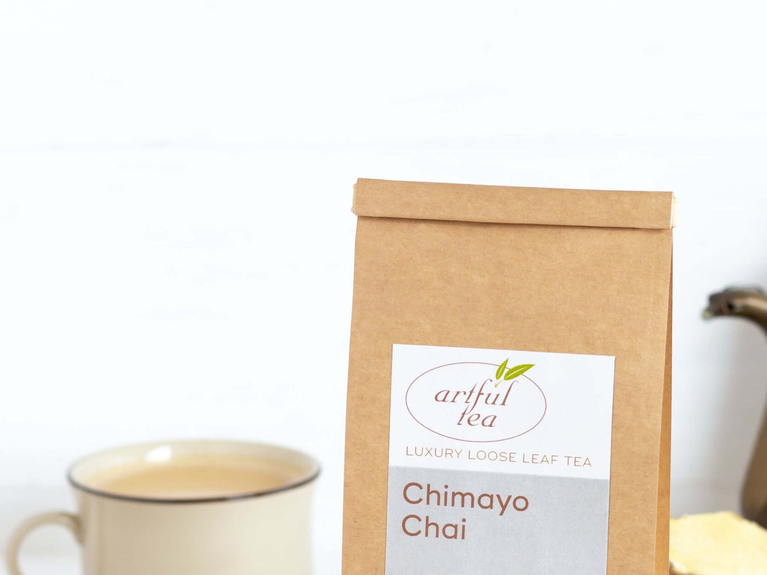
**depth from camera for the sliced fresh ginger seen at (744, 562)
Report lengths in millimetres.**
around 632 mm

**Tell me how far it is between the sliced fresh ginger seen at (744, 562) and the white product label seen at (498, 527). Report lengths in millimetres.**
around 193 mm

